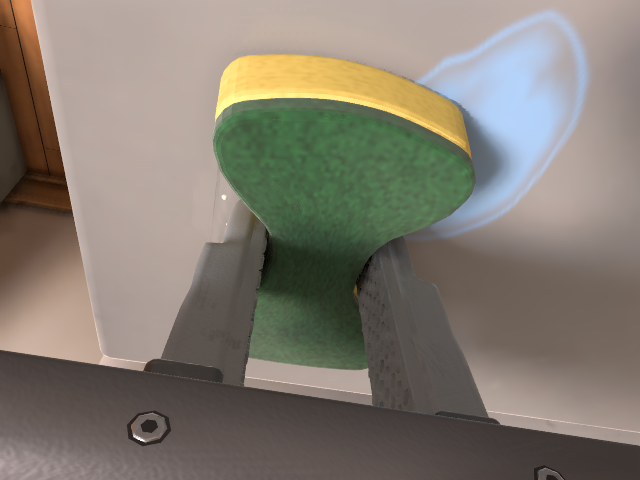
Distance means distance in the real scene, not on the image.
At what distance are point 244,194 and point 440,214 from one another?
0.157 feet

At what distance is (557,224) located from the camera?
16.4cm

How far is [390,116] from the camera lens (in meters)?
0.11

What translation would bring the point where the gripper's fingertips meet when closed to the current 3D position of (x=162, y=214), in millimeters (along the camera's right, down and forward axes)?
(-52, -9, 15)

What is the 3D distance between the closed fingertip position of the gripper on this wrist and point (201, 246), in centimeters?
4.9

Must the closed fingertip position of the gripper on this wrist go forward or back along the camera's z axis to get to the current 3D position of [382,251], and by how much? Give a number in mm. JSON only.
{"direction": "back", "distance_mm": 18}

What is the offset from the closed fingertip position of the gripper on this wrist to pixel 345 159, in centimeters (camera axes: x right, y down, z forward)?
(0.8, -1.8, -4.1)

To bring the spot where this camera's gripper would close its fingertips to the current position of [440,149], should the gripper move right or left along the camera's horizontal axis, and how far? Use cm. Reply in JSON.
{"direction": "right", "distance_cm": 2.9}

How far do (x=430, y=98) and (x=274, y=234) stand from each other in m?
0.05

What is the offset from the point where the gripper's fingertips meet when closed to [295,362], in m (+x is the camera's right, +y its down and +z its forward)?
(-0.007, 0.043, 0.018)

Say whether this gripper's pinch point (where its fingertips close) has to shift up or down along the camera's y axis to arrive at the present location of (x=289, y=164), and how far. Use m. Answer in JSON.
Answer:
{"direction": "up", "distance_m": 0.017}

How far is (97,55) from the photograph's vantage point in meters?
0.13

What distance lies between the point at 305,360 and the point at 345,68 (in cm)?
9.8

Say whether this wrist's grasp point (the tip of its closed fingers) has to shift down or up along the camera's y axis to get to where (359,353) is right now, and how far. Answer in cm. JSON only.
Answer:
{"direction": "down", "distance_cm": 3.8}

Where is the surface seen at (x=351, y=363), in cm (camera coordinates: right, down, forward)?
(1.1, 4.3, 16.8)

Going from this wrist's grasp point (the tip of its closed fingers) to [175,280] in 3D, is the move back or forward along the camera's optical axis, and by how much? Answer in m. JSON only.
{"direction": "forward", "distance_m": 0.039}

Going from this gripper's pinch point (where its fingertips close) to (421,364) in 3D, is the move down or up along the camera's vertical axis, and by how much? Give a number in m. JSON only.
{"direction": "down", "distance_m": 0.024}

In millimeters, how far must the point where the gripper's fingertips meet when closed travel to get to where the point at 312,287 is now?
17

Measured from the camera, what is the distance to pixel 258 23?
0.12 m

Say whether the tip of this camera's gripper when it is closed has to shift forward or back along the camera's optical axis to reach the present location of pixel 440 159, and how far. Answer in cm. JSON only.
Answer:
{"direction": "back", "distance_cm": 4.3}
